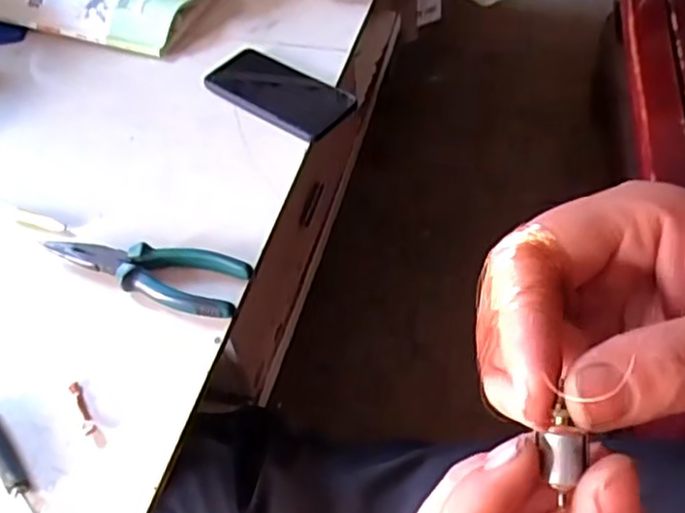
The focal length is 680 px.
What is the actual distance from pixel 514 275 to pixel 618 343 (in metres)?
0.031

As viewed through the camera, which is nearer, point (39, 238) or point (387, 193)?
point (39, 238)

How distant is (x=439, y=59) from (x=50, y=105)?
0.927 m

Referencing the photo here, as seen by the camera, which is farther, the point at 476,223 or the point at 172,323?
the point at 476,223

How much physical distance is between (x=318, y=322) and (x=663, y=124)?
58.9 centimetres

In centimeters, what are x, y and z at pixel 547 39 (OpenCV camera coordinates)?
(45.1, -47.7, 148.6)

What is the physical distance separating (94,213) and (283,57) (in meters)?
0.264

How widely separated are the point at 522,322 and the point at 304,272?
809mm

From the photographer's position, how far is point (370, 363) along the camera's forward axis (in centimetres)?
99.5

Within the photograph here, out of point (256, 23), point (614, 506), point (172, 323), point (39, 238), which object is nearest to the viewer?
point (614, 506)

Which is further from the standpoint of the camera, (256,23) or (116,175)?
(256,23)

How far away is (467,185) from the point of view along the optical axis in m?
1.153

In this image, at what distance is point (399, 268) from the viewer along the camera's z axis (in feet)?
3.514

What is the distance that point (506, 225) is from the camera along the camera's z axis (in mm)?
1127

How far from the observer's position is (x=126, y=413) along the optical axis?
49.1 cm

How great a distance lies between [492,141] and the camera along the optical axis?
122.4 cm

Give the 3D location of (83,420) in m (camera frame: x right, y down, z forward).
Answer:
(-0.185, 0.117, 0.485)

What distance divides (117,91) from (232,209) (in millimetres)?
214

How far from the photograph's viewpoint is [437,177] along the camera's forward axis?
1153 mm

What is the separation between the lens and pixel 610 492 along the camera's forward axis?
5.92 inches

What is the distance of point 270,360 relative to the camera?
2.946ft

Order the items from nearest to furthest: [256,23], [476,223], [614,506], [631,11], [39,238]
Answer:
[614,506] < [39,238] < [256,23] < [631,11] < [476,223]

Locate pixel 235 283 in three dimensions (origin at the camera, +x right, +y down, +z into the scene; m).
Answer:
(-0.086, 0.022, 0.547)
